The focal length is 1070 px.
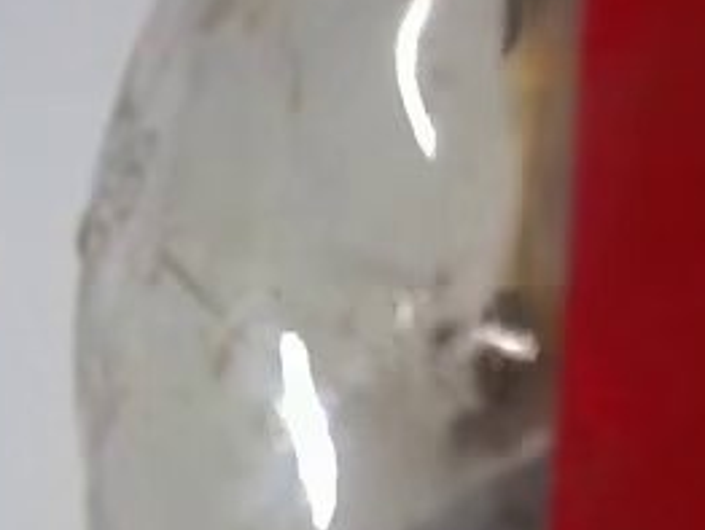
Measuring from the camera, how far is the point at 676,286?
6.70 inches

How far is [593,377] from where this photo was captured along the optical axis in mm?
158

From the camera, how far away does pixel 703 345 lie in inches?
6.64

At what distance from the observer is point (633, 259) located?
16.8cm

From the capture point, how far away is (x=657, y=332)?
0.164 meters

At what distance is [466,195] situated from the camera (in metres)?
0.189

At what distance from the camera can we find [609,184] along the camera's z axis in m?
0.172

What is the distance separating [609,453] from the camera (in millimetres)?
154

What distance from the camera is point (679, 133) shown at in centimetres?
17.7
